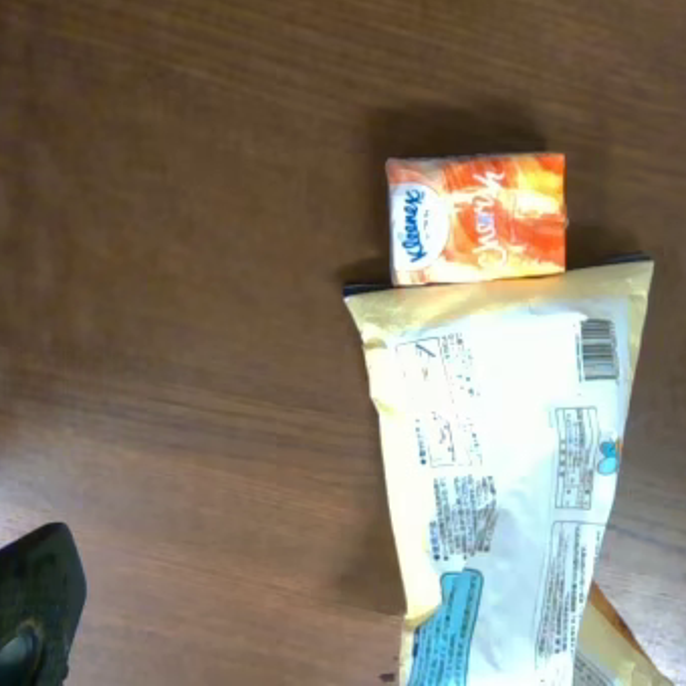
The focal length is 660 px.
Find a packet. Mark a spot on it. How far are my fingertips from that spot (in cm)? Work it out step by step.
Where the fingertips would meet: pixel (400, 556), depth: about 9.5 cm
Packet: pixel (479, 214), depth: about 27.0 cm
Ahead = object depth - fingertip depth = 27.0 - 9.5 = 17.5 cm
Right of the fingertips: about 3.0 cm
Down from the fingertips: about -7.9 cm
Straight-line distance = sqrt(ahead^2 + right^2 + down^2) = sqrt(17.5^2 + 3.0^2 + (-7.9)^2) = 19.4 cm
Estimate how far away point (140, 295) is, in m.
0.31
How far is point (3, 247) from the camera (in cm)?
30.2
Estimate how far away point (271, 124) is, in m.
0.29
